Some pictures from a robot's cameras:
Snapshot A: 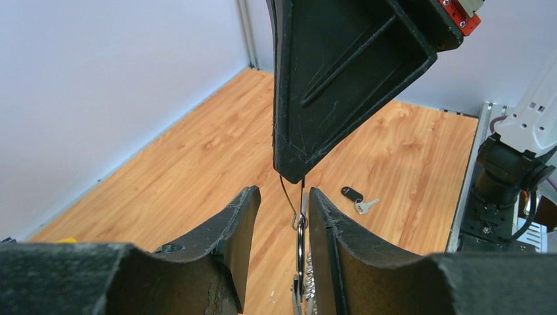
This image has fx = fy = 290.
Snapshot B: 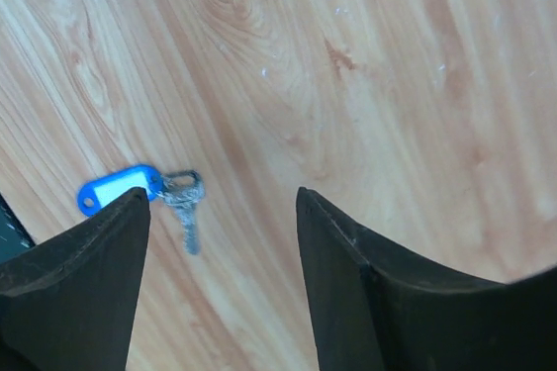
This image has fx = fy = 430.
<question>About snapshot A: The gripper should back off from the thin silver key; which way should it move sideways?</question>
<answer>Left</answer>
